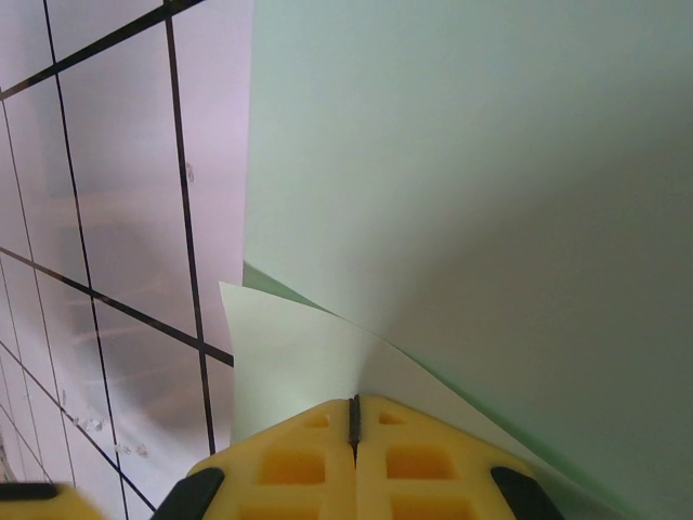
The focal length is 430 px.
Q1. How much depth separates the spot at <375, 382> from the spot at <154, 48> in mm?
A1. Around 34 millimeters deeper.

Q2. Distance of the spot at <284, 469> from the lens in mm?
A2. Estimated at 72 millimeters.

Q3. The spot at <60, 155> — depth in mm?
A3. I'd estimate 199 millimeters.

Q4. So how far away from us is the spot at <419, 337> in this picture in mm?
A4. It's 82 millimeters away.

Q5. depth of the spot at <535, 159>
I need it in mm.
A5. Depth: 62 millimeters.

